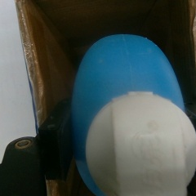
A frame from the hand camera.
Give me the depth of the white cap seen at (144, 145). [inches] approximately 2.0 inches
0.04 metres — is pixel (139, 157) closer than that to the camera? no
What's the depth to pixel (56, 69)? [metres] approximately 0.143 metres
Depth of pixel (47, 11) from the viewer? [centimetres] approximately 13.0 centimetres
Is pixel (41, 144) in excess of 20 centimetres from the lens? no
